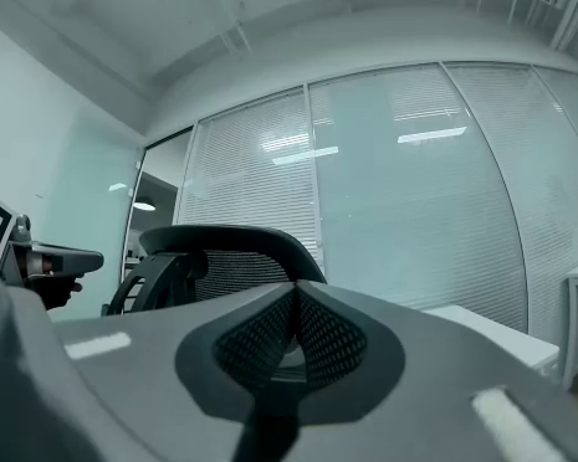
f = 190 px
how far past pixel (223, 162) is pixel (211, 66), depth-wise 0.36 m
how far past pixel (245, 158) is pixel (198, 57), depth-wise 0.42 m
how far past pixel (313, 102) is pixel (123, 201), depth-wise 0.55 m
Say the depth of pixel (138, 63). 1.50 m
